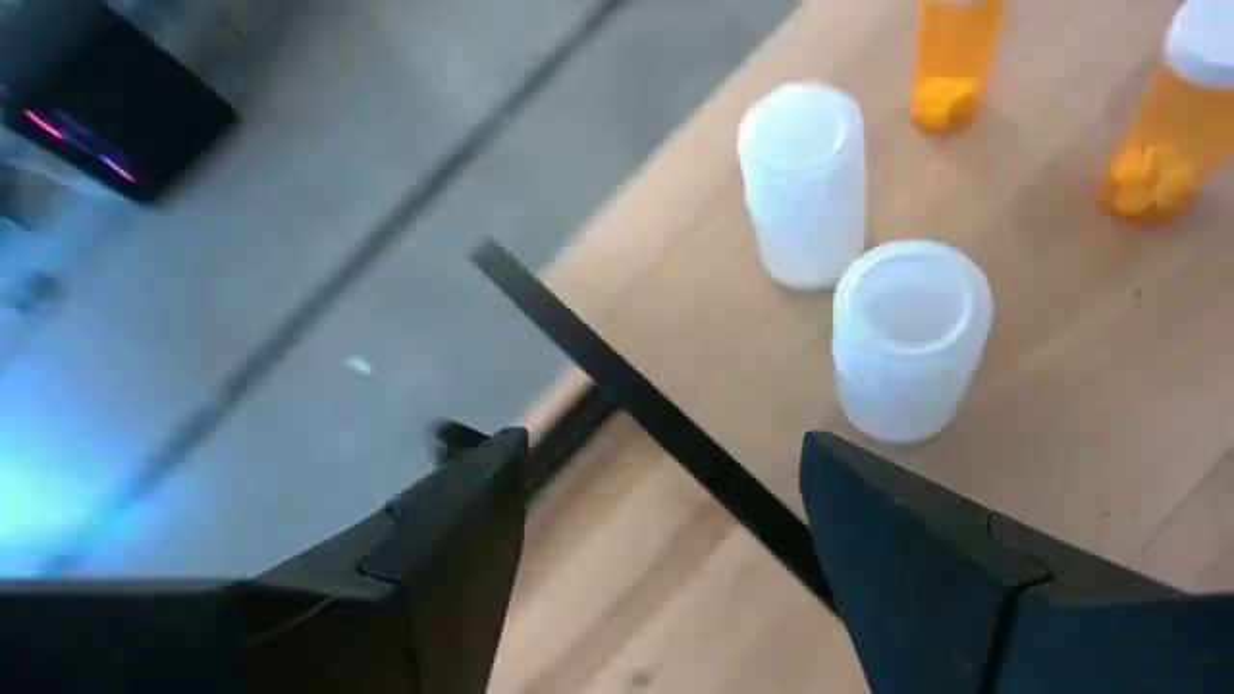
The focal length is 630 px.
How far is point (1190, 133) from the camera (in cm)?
15.1
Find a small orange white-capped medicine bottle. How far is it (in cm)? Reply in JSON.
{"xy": [949, 99], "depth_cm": 19.8}
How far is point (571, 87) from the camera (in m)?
1.60
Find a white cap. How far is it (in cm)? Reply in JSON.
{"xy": [1192, 64], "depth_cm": 13.7}
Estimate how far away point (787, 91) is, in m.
0.16
